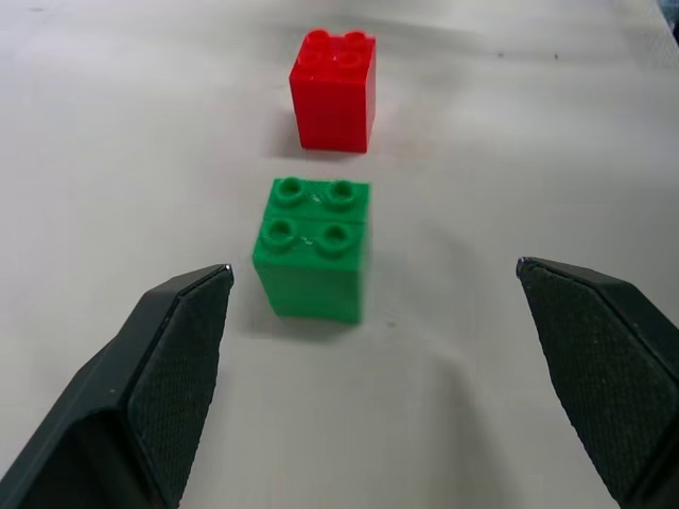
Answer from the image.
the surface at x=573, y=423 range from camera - 0.080 m
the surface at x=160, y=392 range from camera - 0.064 m
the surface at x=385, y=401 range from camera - 0.120 m
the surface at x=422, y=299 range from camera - 0.136 m
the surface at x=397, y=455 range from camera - 0.111 m
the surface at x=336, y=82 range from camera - 0.152 m
